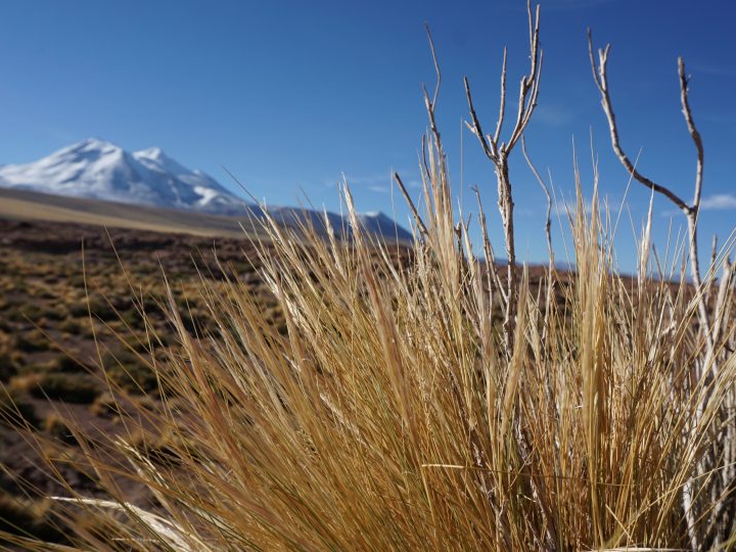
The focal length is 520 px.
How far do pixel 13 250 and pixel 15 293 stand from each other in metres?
13.8

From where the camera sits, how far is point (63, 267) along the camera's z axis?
19634mm

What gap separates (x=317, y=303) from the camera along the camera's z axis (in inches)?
38.7

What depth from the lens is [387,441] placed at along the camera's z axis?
77cm

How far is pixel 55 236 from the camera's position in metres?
29.8

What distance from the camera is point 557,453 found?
81 centimetres

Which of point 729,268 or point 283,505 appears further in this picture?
point 729,268

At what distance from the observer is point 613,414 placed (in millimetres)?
762

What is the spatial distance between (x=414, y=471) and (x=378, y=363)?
16 cm

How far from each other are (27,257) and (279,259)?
85.1 ft

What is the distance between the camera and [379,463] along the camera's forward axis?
0.78 metres

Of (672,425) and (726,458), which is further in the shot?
(726,458)

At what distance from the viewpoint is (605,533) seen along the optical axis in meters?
0.73

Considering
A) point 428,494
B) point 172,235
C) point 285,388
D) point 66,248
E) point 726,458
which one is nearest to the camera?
point 428,494

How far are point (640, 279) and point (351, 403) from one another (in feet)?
1.78

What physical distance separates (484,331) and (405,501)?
29 centimetres

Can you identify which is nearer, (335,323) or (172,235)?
(335,323)

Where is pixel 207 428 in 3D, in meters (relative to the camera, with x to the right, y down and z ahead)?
(-0.28, 0.27, 0.91)

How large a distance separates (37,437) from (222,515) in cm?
30

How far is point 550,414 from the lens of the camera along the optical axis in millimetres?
755

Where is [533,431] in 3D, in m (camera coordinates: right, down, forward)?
(0.25, 0.24, 0.78)

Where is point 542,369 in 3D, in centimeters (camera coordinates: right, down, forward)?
(28, 15, 84)

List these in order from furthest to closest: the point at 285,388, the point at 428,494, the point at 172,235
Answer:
the point at 172,235
the point at 285,388
the point at 428,494
